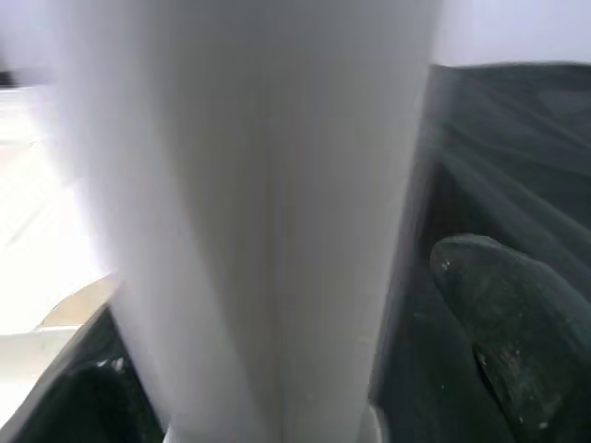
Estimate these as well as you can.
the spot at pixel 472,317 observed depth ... 7.6 centimetres
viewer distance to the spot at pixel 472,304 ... 7.7 centimetres
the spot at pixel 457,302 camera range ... 8.0 centimetres
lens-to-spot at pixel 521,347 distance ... 6.6 centimetres
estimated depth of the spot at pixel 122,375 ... 6.1 centimetres
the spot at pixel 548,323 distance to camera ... 6.3 centimetres
